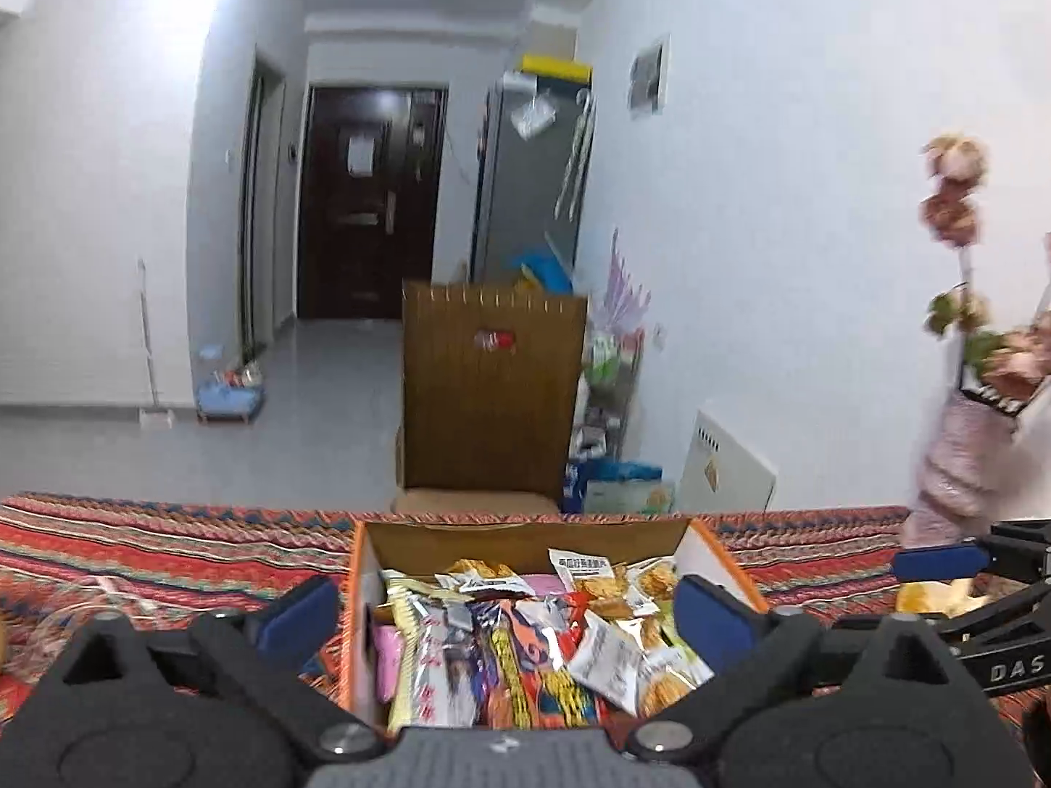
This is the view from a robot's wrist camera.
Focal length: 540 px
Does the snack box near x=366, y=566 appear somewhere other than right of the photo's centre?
yes
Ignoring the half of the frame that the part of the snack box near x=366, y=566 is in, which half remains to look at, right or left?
right
